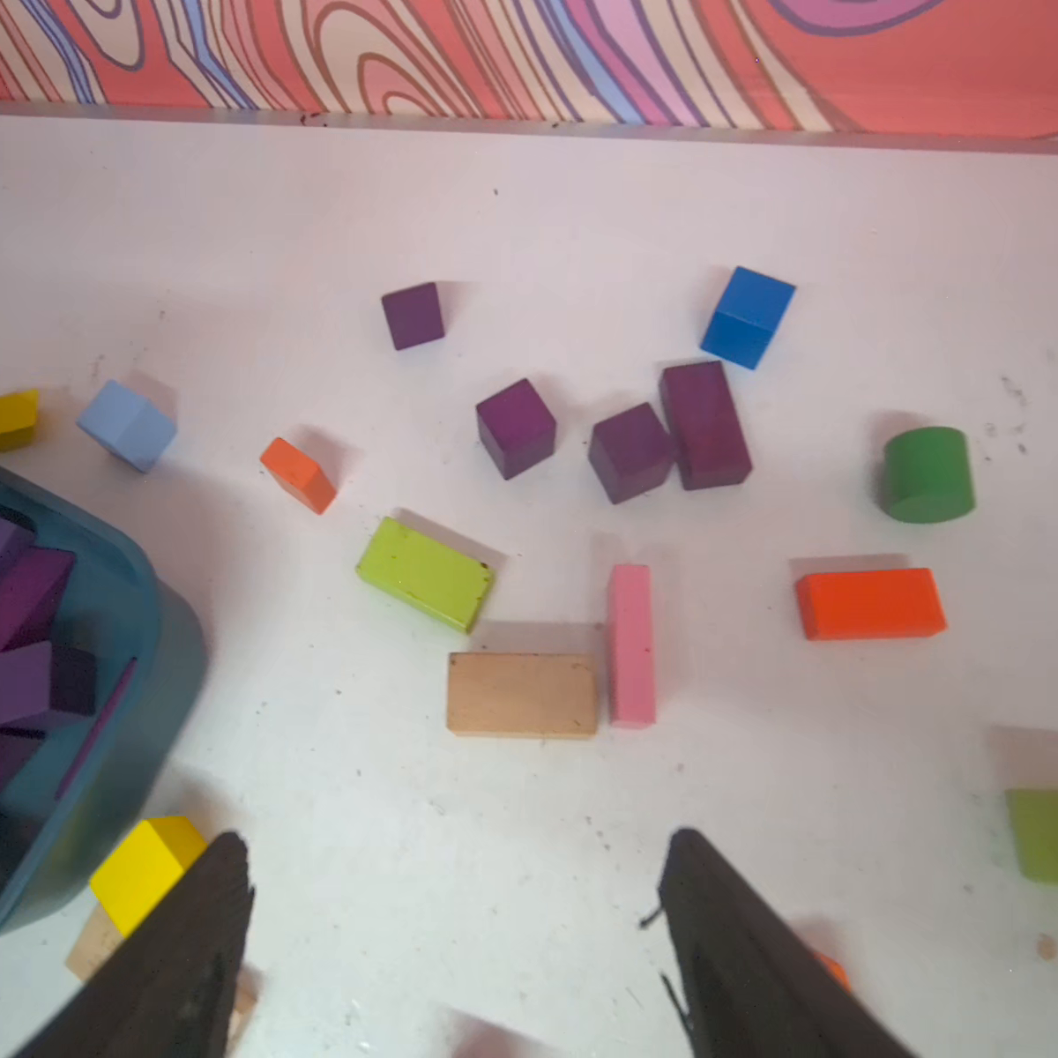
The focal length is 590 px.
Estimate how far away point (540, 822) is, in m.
0.251
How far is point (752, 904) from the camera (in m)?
0.075
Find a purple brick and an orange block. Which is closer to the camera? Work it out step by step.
Purple brick: at (714, 460), depth ~ 28.2 cm
Orange block: at (879, 604), depth ~ 25.3 cm
Comparison: 25.3 < 28.2
Closer to the camera: orange block
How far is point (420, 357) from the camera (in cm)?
34.6
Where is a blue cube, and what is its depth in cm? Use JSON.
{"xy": [756, 299], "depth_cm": 29.6}
